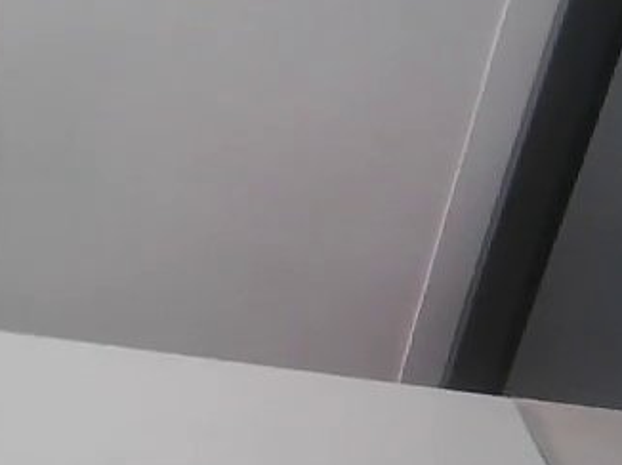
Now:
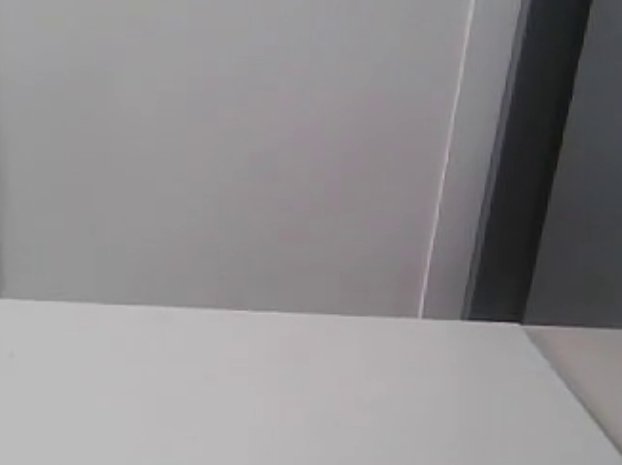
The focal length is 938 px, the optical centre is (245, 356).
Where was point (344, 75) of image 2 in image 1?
[358, 87]
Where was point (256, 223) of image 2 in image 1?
[253, 230]
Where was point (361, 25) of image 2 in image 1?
[381, 38]
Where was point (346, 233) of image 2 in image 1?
[345, 248]
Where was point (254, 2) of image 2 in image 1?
[270, 3]
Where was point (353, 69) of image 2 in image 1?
[368, 82]
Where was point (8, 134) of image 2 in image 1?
[1, 116]
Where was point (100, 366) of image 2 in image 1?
[74, 428]
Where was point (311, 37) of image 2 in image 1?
[327, 45]
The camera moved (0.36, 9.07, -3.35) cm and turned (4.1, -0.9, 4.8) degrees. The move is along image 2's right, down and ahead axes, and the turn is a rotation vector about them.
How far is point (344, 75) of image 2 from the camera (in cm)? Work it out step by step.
Same point in image 1: (358, 87)
Lens distortion: small
Without the rotation = (358, 87) rotated by (-4.1, 0.9, -4.8) degrees = (351, 149)
Parallax in y = 149 − 75 = 74 px
Pixels from centre = 149 − 356 = -207 px
Depth = (focal length × move down − pixels from centre × move ahead) ÷ parallax = (938 × 9.07 − (-207) × (-3.35)) ÷ 74 = (8507.66 − 693.45) ÷ 74 = 7814.21 ÷ 74 = 105.6 cm
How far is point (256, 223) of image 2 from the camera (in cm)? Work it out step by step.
Same point in image 1: (253, 230)
Lens distortion: small
Without the rotation = (253, 230) rotated by (-4.1, 0.9, -4.8) degrees = (260, 297)
Parallax in y = 297 − 223 = 74 px
Pixels from centre = 297 − 356 = -59 px
Depth = (focal length × move down − pixels from centre × move ahead) ÷ parallax = (938 × 9.07 − (-59) × (-3.35)) ÷ 74 = (8507.66 − 197.65) ÷ 74 = 8310.01 ÷ 74 = 112.3 cm
